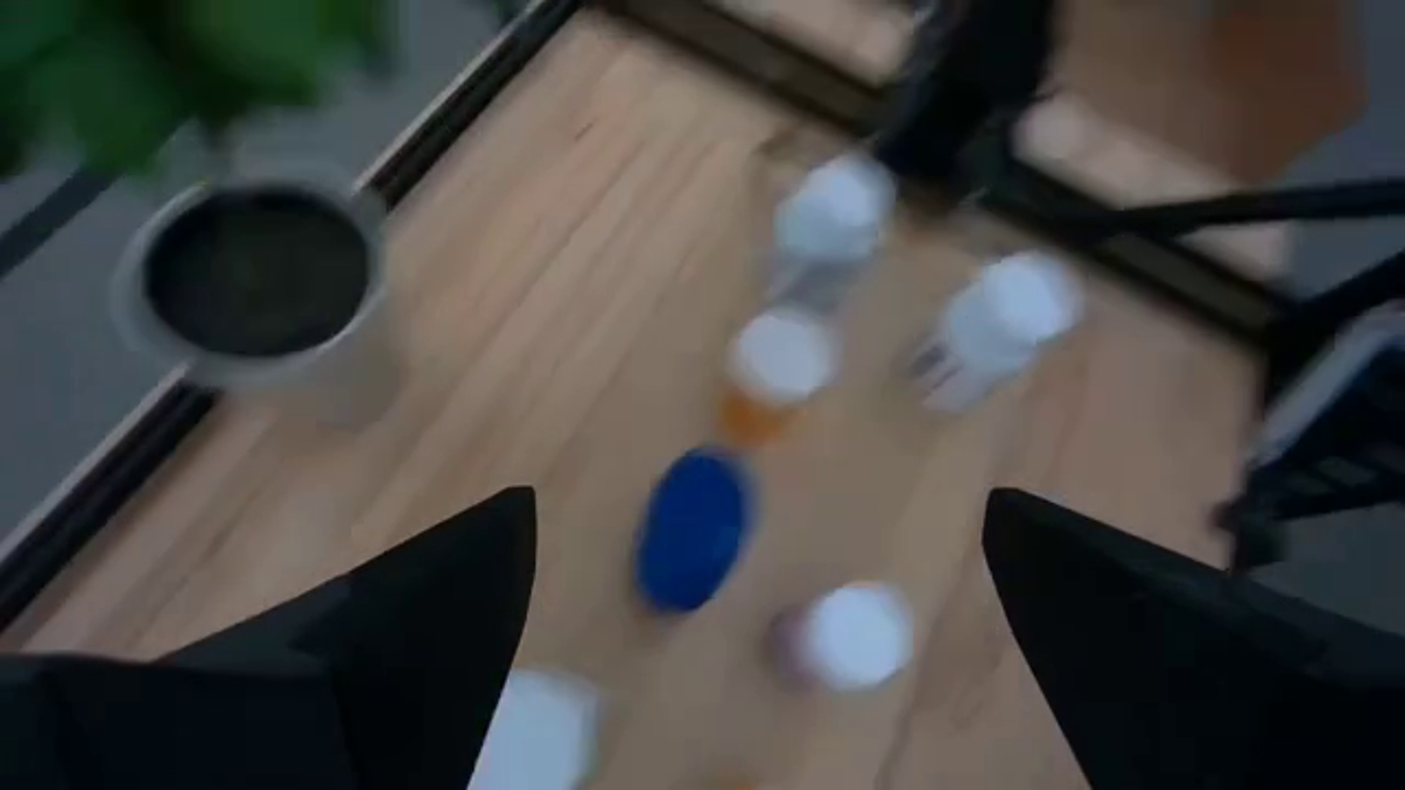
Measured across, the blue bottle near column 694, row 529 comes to 3.8 cm.
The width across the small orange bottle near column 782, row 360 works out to 4.3 cm.
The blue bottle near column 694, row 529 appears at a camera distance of 26.7 cm.
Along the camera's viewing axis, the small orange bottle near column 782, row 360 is 33.0 cm out.
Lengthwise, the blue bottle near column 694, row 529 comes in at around 6.4 cm.
